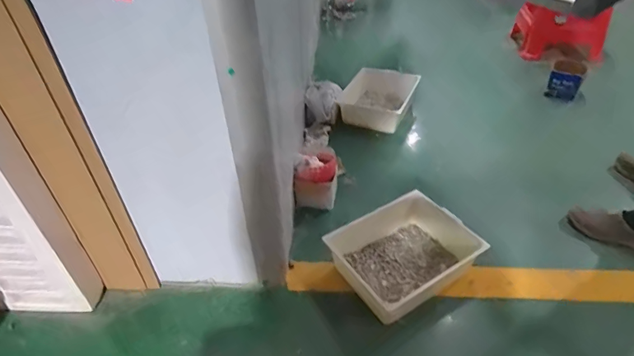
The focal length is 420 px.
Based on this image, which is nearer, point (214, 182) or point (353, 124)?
point (214, 182)

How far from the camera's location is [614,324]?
1018 mm

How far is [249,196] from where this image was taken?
1.03 metres

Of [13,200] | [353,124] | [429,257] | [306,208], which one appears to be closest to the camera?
[13,200]

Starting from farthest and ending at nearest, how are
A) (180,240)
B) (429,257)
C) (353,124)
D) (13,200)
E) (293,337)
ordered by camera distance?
(353,124), (429,257), (293,337), (180,240), (13,200)

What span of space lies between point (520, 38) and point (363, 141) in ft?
4.43

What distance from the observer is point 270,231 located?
1121mm

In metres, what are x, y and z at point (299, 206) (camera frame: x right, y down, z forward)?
(-0.057, 0.095, 1.403)

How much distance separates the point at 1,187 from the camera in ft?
2.80

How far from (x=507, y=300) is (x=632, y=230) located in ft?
1.46

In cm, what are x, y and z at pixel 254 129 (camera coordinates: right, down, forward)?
(-13.0, -10.2, 87.0)

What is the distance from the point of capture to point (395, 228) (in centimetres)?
131.4

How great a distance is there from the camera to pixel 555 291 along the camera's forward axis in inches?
43.77

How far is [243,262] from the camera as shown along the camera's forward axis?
3.827 ft

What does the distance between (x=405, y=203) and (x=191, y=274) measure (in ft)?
2.13

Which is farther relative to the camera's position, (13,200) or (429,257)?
(429,257)

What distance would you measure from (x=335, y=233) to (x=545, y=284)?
1.919 ft

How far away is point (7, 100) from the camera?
703 millimetres

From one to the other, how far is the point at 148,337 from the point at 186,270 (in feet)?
0.61

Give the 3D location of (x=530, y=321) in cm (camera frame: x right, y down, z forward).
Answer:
(54.0, 36.2, 105.5)

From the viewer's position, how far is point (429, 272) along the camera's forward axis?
1.20m

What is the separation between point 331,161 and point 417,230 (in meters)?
0.35

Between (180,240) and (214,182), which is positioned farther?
(180,240)
